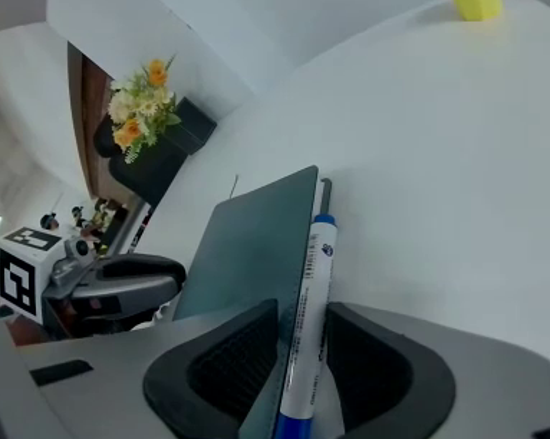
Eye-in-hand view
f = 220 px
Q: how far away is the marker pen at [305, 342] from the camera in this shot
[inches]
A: Approximately 4.3 inches.
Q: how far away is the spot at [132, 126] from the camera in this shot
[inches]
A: Approximately 14.7 inches.
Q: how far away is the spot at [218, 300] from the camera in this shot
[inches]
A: Approximately 6.1 inches.
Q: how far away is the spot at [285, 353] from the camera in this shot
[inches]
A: Approximately 4.4 inches.
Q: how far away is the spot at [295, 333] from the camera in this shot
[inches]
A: Approximately 4.4 inches.
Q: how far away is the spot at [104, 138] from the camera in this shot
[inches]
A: Approximately 34.0 inches.
